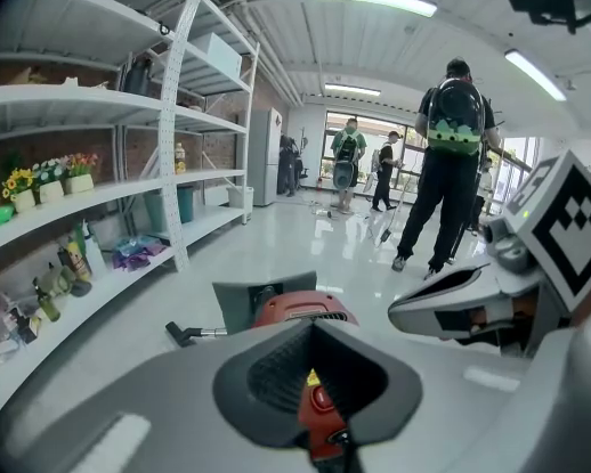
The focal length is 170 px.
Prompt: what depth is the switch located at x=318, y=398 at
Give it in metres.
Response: 0.171 metres.

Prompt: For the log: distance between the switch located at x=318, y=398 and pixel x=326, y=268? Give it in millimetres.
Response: I get 1086 millimetres.

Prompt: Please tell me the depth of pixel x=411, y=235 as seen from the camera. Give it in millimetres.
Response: Somewhere near 1176 millimetres.

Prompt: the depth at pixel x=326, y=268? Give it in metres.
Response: About 1.238 metres.

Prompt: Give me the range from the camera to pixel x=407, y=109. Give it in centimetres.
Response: The camera is 365.1 centimetres from pixel x=407, y=109.

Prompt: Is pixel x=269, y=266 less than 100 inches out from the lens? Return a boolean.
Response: true

